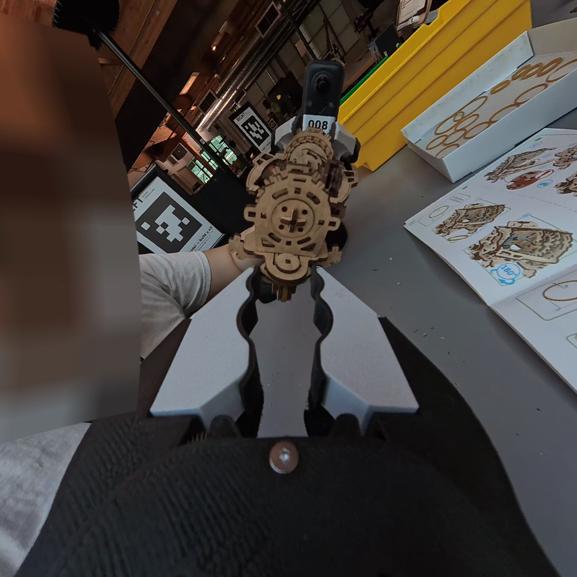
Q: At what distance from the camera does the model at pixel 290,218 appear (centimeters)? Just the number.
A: 12.8
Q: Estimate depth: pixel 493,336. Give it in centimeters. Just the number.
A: 15.3
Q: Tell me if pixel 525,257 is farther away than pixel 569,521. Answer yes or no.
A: Yes
